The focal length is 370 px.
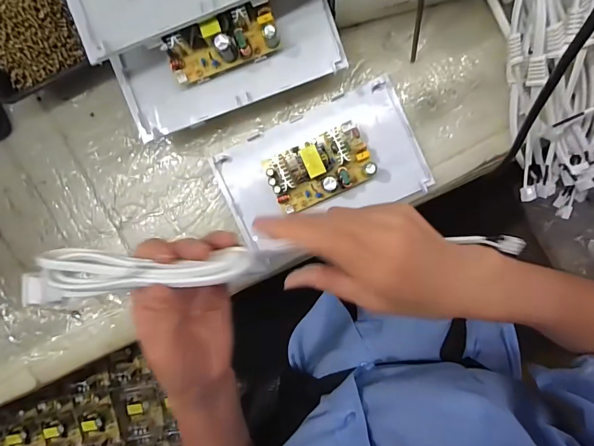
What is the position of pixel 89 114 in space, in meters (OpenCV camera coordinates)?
(-0.218, -0.114, 0.393)

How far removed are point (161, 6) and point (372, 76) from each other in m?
0.201

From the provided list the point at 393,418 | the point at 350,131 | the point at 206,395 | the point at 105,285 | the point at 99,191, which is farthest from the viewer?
the point at 99,191

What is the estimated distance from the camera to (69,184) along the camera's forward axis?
40.1cm

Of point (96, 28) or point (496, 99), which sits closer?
point (96, 28)

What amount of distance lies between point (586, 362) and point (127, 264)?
14.61 inches

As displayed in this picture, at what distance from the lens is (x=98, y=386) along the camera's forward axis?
64.3cm

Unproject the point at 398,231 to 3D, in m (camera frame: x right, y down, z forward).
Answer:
(0.066, 0.006, 0.243)

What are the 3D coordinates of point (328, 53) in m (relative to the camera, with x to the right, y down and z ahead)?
(0.029, -0.151, 0.335)

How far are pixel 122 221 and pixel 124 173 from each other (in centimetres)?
5.1

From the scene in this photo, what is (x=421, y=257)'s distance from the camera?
0.805ft

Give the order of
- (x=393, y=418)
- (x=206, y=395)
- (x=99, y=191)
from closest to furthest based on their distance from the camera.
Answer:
(x=393, y=418) < (x=206, y=395) < (x=99, y=191)

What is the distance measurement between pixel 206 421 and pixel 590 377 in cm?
31.2

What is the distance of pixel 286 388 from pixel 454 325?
24.6 centimetres

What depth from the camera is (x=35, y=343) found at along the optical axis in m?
0.418

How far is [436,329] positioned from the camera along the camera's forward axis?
45.4 cm

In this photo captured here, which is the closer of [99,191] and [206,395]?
[206,395]

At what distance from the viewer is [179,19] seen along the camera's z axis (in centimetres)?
31.8

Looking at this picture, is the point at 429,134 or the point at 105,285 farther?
the point at 429,134

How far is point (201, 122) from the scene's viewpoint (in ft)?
1.163

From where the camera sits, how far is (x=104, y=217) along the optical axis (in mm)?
403

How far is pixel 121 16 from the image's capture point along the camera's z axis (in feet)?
1.001

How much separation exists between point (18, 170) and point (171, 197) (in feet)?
0.561
